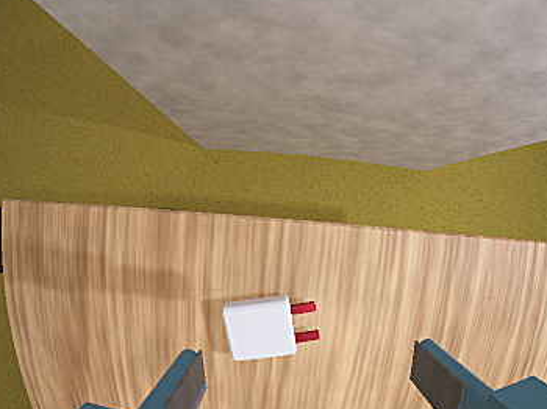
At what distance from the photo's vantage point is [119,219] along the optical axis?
196mm

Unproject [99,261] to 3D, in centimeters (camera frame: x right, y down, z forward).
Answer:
(-13.8, 4.2, 19.6)

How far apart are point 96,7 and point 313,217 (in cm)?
91.9

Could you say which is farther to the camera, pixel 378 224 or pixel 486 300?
pixel 378 224

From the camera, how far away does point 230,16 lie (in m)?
0.28

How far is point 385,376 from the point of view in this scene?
0.19m

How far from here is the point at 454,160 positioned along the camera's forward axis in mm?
781

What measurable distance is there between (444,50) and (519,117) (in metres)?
0.26

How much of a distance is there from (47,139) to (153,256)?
1.34 metres

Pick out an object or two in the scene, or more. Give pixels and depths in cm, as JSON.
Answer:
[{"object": "charger", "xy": [264, 327], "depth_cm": 17.9}]

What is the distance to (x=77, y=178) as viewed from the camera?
1.04 metres

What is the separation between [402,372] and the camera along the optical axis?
19.3cm

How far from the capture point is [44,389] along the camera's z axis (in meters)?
0.19

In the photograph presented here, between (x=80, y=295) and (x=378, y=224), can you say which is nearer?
(x=80, y=295)

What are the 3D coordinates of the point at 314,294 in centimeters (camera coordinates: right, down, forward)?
(2.9, 6.3, 19.5)

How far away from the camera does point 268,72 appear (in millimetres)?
418

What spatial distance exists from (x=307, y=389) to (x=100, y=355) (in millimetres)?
178
